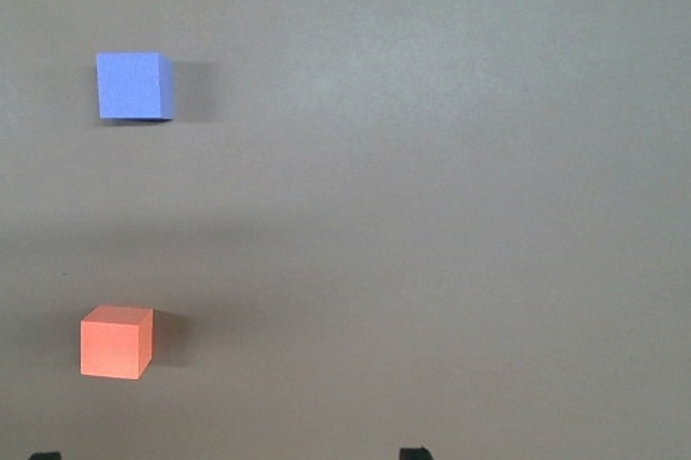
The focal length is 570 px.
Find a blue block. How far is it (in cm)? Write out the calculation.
Position in the image: (134, 80)
Edge pixels: (97, 85), (172, 85)
Size in pixels = 172 - 97 = 75 px
Physical size ≈ 7.2 cm
Depth = focal length × physical size / size in pixels = 570 × 7.2 / 75 = 54.7 cm
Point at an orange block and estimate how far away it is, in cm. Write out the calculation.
Position in the image: (113, 331)
Edge pixels: (81, 342), (152, 342)
Size in pixels = 152 - 81 = 71 px
Physical size ≈ 7.4 cm
Depth = focal length × physical size / size in pixels = 570 × 7.4 / 71 = 59.4 cm
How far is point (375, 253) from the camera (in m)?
0.623
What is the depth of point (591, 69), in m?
0.573
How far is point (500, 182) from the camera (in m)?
0.601
